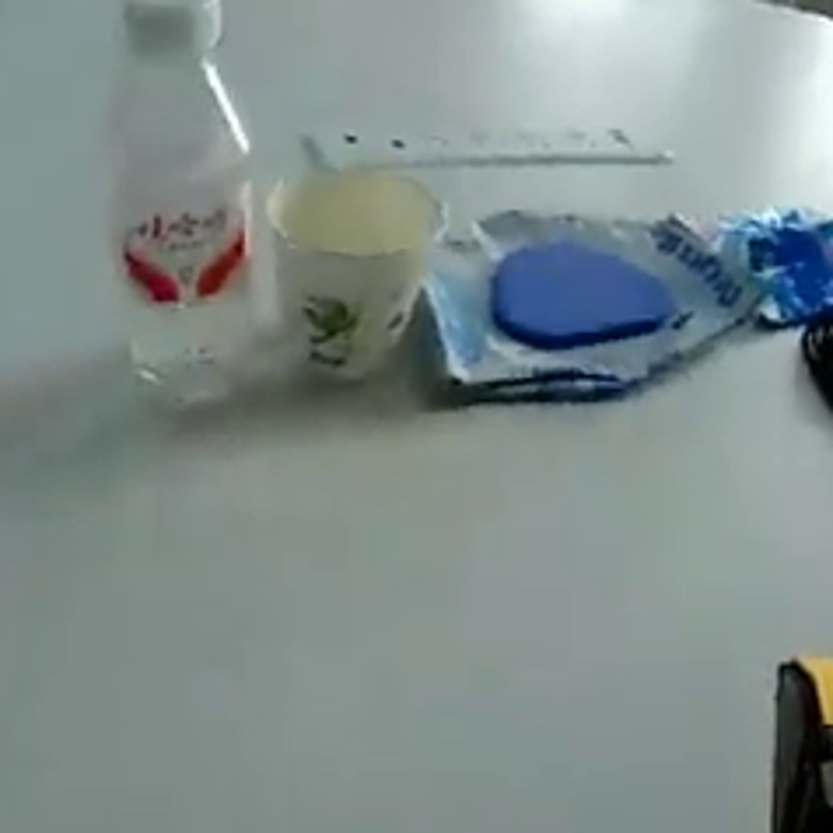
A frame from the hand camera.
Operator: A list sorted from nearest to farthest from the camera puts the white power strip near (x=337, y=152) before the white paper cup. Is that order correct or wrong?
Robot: Wrong.
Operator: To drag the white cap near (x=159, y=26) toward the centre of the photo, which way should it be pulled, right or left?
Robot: Right.
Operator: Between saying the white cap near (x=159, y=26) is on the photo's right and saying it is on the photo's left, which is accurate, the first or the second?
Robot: The second.
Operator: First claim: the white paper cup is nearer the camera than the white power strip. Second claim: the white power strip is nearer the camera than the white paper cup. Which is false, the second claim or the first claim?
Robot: The second claim.
